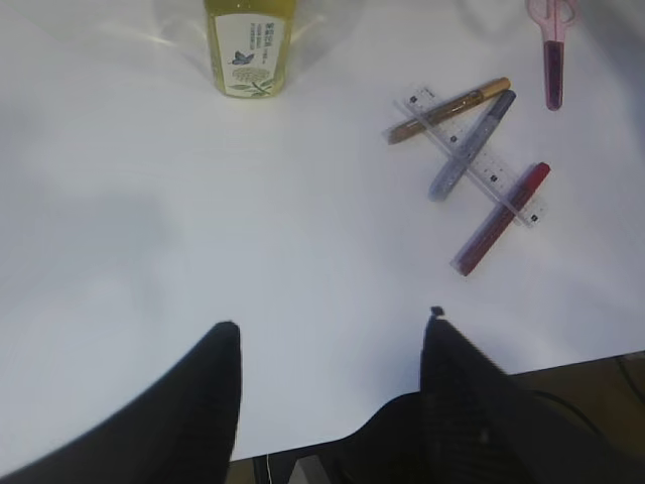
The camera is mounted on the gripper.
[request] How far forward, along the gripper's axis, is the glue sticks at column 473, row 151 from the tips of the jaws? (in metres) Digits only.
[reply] 0.345
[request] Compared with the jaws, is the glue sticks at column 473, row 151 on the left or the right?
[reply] right
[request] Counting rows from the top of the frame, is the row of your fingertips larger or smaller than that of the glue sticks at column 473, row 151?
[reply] larger
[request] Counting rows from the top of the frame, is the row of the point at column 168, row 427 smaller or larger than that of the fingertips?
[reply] larger
